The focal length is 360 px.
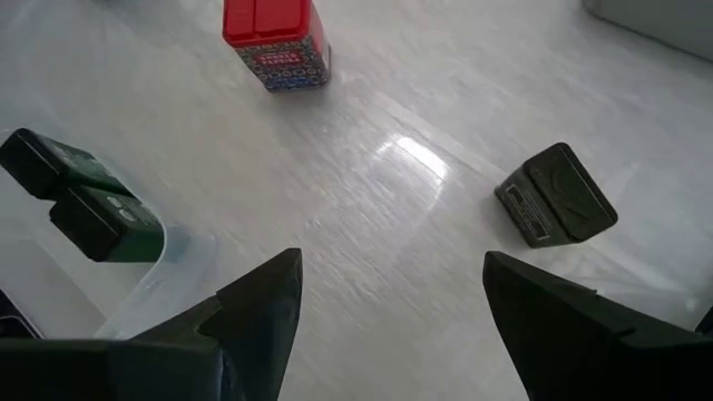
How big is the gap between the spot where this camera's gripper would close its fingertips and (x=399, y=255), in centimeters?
19.6

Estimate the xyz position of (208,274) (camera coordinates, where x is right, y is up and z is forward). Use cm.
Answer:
(-13.9, -6.5, 32.4)

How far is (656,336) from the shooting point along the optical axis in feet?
0.191

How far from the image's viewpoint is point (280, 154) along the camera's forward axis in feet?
1.100

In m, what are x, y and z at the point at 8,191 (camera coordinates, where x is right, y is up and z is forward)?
(-0.367, 0.012, 0.370)

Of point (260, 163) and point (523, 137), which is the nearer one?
point (523, 137)

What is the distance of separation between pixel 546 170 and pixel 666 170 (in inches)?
5.79

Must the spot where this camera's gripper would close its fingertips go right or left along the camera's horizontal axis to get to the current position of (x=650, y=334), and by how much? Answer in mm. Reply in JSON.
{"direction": "right", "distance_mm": 37}

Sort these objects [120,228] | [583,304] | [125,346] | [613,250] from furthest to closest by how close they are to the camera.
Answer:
[613,250], [120,228], [583,304], [125,346]

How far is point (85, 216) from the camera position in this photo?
250 millimetres

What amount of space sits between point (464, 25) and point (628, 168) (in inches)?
7.40

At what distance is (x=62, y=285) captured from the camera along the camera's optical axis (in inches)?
13.47

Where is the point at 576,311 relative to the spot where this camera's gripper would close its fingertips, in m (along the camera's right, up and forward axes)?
(0.030, -0.002, -0.042)

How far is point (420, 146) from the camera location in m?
0.317

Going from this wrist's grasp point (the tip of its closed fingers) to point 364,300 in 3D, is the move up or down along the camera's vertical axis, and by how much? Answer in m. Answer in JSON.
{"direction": "down", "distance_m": 0.062}

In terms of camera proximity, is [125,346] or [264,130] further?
[264,130]

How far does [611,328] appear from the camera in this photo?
61 millimetres

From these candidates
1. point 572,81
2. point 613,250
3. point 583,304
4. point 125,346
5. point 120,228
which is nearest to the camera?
point 125,346

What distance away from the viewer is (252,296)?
0.073 metres

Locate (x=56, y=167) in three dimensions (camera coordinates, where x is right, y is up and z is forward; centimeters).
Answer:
(-22.5, 2.6, 26.2)

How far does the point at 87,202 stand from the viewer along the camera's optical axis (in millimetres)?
253

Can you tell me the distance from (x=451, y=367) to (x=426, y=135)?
0.192m

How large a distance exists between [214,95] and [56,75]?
0.638ft

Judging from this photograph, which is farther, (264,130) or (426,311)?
(264,130)

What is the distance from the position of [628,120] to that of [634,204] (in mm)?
70

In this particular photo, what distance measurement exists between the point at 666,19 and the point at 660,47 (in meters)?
0.029

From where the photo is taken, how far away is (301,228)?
0.319 metres
